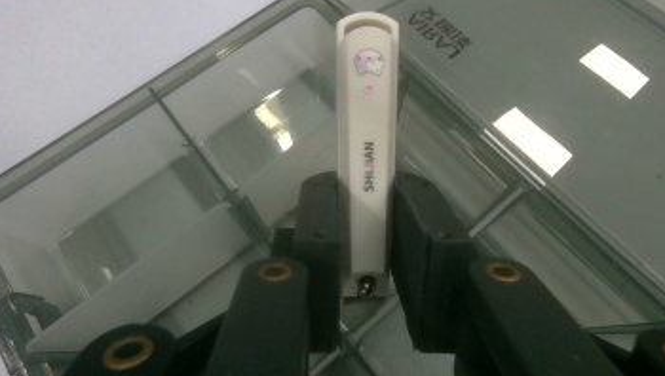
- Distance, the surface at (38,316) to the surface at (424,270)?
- 11.0 centimeters.
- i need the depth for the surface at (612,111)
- 16.3 centimeters.
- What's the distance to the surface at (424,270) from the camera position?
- 7.0 centimeters.
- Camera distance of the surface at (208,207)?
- 15.5 centimeters.
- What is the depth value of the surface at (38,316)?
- 11.5 centimeters.
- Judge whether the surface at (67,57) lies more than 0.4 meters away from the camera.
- No.
